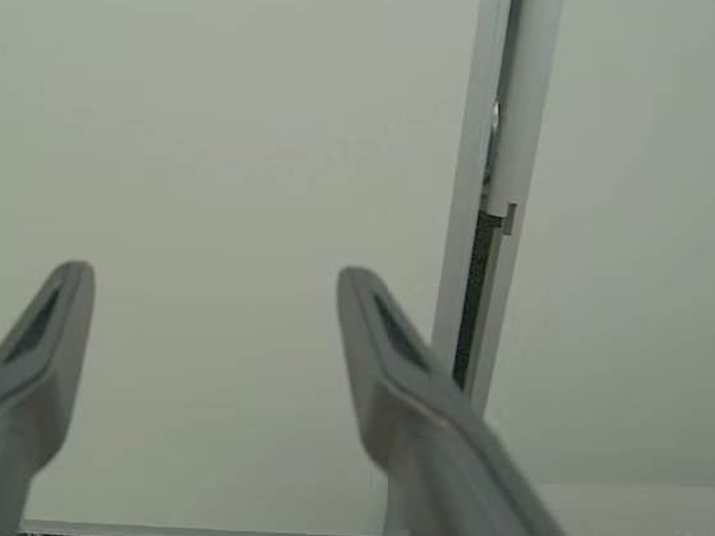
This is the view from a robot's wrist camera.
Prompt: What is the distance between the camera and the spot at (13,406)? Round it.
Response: 0.07 m

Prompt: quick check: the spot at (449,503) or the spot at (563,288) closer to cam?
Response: the spot at (449,503)

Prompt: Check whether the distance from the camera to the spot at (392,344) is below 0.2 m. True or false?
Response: true

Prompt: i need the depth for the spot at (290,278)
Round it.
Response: 0.68 m

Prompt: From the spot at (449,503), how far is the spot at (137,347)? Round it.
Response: 0.65 m

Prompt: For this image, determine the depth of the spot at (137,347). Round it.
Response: 0.67 m

